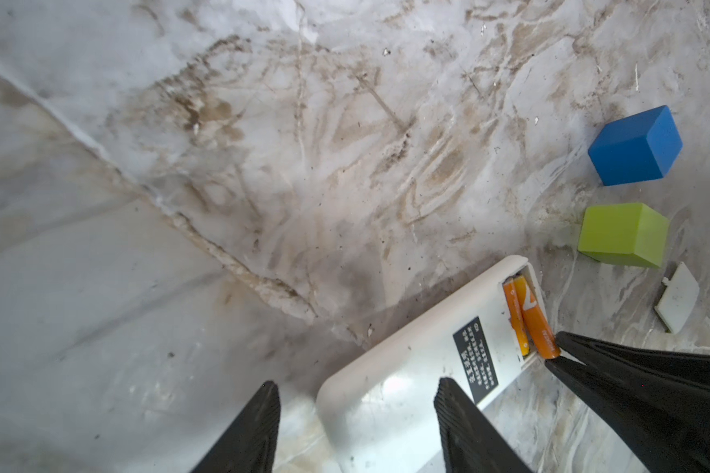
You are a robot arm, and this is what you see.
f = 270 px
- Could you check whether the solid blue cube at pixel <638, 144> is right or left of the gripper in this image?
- right
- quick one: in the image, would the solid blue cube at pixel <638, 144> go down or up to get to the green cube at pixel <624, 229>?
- down
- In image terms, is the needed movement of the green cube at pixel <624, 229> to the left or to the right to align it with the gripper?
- left
